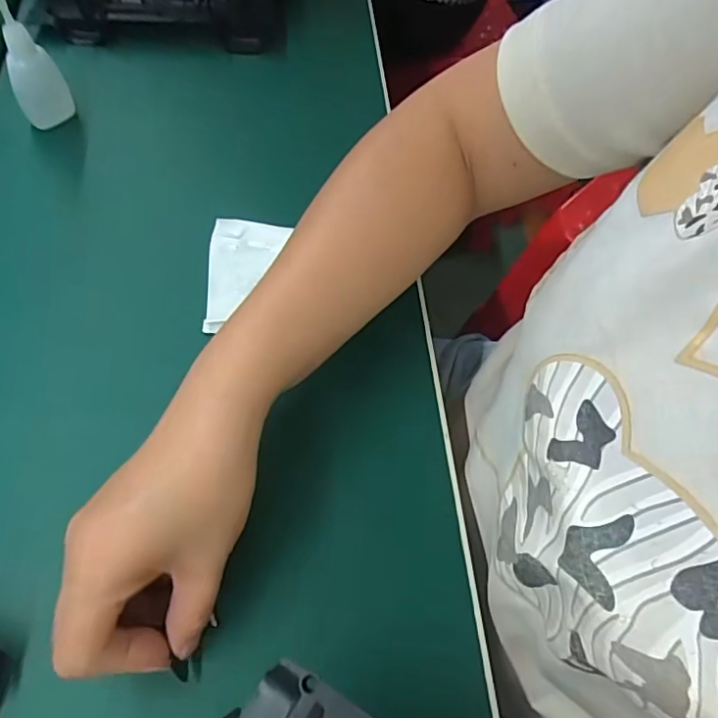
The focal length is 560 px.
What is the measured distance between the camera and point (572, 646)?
8.62 inches

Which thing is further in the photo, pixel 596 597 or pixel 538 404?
pixel 538 404

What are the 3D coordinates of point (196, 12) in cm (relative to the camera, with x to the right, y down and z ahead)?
(-12.6, -26.7, 42.0)

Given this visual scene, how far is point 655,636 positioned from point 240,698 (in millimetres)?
164

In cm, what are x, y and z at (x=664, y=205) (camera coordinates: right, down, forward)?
(10.7, -5.4, 20.5)

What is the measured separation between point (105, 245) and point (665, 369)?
0.396 metres

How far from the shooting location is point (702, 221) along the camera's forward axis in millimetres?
190

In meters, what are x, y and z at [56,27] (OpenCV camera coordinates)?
(-0.235, -0.257, 0.414)

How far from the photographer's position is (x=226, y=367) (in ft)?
0.743

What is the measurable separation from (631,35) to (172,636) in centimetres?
29.0

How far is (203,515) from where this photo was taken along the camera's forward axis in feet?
0.665

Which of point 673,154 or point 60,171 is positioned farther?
point 60,171

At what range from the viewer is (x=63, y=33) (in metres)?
0.416

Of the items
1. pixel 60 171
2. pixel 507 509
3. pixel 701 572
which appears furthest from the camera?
pixel 60 171

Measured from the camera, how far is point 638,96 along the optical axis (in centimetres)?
22.4

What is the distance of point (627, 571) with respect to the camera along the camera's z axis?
19.0 centimetres

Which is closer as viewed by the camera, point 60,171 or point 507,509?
point 507,509

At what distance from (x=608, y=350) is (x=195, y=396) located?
0.155 meters

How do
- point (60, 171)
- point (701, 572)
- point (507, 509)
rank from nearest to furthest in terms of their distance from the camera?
point (701, 572)
point (507, 509)
point (60, 171)

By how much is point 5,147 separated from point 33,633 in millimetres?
322

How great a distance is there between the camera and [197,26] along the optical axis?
419mm

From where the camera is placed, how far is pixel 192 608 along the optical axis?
21.7cm

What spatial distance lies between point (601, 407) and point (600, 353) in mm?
20
